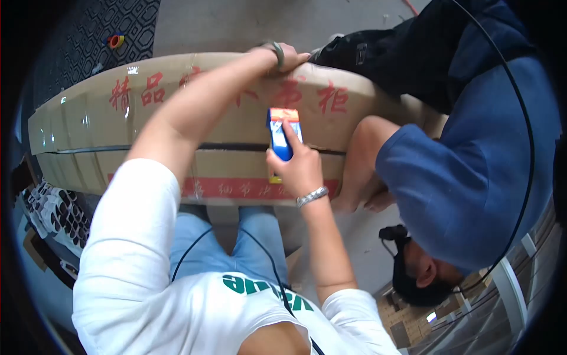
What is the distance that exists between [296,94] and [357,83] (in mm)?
155

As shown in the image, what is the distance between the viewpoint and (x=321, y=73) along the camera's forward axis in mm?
345

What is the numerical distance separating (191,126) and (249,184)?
0.910ft

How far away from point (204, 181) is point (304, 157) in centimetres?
28.2

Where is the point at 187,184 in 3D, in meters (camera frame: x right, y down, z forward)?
(-0.274, 0.009, 0.432)

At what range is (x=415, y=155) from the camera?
22.3 centimetres

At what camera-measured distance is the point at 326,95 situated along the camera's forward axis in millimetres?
366

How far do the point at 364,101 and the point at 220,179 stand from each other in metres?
0.412

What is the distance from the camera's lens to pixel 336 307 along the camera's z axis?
240 mm

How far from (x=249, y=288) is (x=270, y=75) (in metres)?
0.376

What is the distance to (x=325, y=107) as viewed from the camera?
38.4 cm

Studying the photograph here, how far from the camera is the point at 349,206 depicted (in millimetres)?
527

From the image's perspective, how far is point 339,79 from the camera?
13.82 inches

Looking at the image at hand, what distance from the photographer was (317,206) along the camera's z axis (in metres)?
0.297

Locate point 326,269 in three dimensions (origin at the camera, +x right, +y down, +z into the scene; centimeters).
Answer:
(6.7, 16.3, 30.3)

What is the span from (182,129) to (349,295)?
35.2 cm

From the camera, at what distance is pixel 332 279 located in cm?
30.4

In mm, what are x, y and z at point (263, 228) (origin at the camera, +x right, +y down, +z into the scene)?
(-80, 145, 538)
